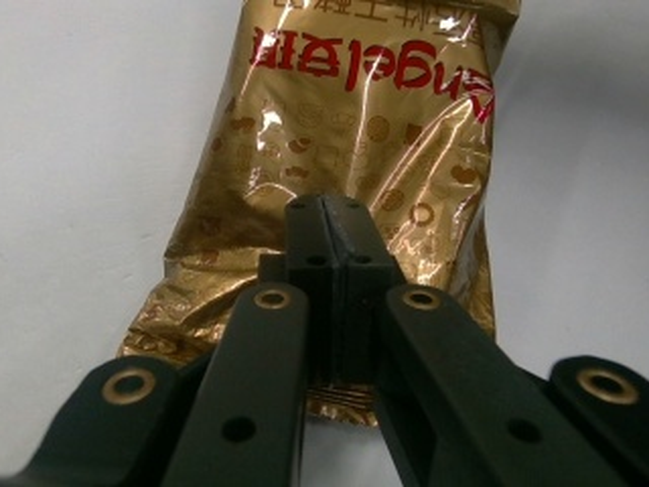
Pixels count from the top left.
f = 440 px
How far does the camera sit from the bag @ x=349, y=132?
=> Measured from the camera, the bag @ x=349, y=132 is 118 mm away.
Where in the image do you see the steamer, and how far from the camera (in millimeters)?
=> I can't find the steamer in this picture.
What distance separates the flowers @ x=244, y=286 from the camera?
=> I can't find the flowers in this picture.
Camera-to-pixel x=284, y=177 range?
=> The camera's distance to pixel x=284, y=177 comes out to 116 mm.
